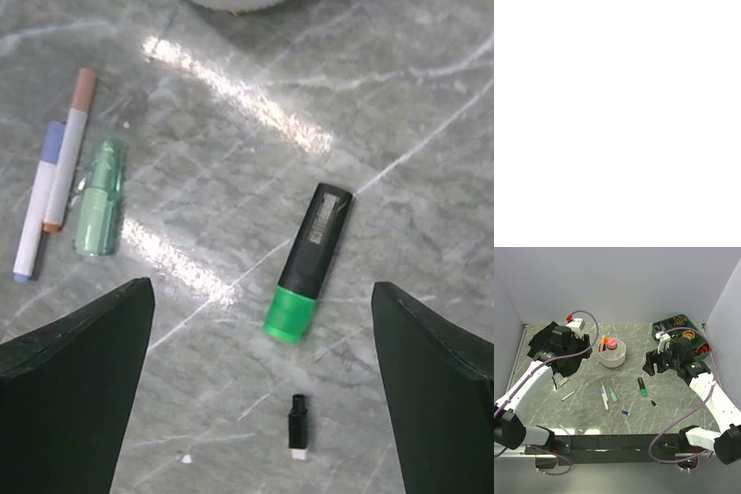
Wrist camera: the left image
Input: After going 9 cm forward, am I still short of the pale green highlighter at pixel (102, 200)?
Output: yes
Input: Does aligning the hand with the green cap at pixel (292, 315) involve moving right?
Output: yes
Input: Distance of the green cap at pixel (292, 315) from the lens in centimetres?
Output: 31 cm
Input: Please say if the pale green highlighter at pixel (102, 200) is on the left or right of the tool.
Output: left
